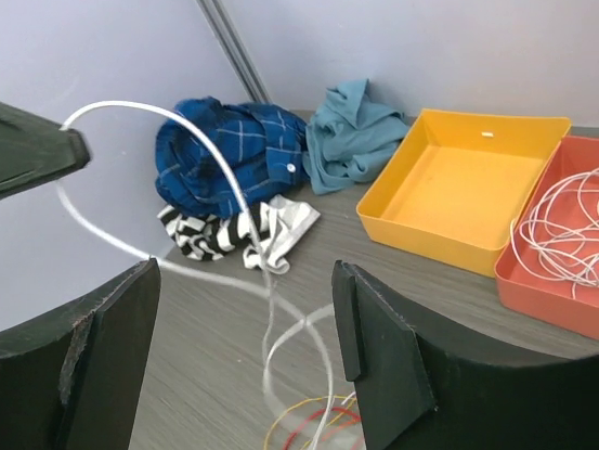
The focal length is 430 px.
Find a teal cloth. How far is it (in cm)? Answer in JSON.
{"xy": [352, 127], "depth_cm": 63.5}
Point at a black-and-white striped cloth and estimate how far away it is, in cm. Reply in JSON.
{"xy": [232, 230], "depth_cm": 65.2}
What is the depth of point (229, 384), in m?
0.54
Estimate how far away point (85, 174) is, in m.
0.70
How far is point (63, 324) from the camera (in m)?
0.09
